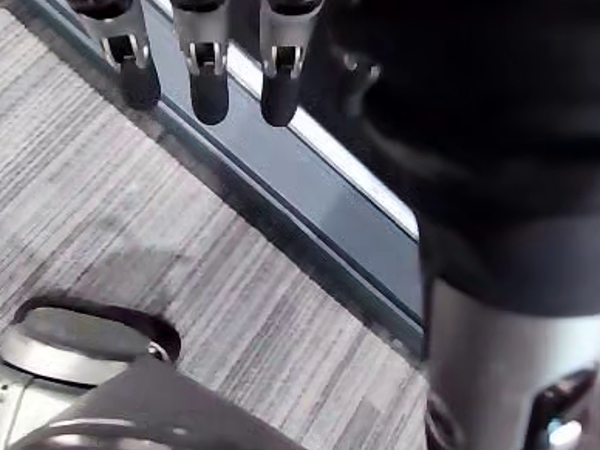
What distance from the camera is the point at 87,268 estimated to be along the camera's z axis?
0.522 meters

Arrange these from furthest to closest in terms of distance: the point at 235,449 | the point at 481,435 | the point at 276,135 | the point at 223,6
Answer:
the point at 276,135, the point at 235,449, the point at 223,6, the point at 481,435

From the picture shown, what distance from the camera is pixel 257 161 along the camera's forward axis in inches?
19.52

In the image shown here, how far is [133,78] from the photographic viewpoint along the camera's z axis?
0.154 metres

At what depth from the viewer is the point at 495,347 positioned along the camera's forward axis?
84mm

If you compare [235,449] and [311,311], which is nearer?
[235,449]

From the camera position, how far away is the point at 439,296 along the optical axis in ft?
0.278

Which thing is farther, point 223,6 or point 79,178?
point 79,178

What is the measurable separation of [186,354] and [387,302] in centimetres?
24.4

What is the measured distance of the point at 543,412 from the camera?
0.095 m

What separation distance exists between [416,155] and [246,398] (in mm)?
551

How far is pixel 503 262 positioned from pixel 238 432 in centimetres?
15.0

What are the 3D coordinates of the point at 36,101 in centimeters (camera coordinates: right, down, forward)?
(-31.4, -14.7, 53.2)

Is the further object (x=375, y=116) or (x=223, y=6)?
(x=223, y=6)

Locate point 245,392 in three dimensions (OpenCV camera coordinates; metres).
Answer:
(-0.068, 0.204, 0.567)

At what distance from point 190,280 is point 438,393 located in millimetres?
493

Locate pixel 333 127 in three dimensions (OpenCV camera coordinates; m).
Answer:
(0.036, -0.110, 0.529)

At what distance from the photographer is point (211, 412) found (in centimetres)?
20.2

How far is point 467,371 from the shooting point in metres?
0.091

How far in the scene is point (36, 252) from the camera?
50.5 centimetres

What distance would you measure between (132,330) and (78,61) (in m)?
0.337

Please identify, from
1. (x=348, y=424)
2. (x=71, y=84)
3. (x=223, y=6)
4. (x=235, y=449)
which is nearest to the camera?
(x=223, y=6)

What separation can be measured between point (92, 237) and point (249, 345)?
9.12 inches
